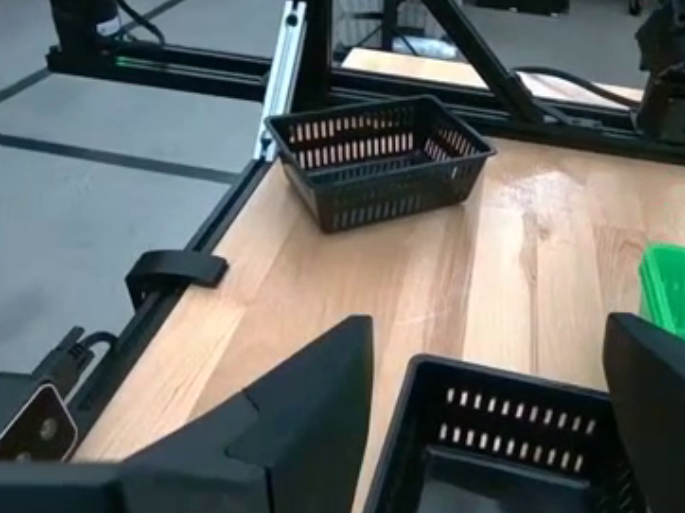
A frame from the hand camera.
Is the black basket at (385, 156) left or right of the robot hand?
left
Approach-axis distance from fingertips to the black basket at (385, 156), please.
about 17.4 in
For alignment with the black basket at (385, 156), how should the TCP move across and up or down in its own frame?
1.9 in to the left and 2.9 in down
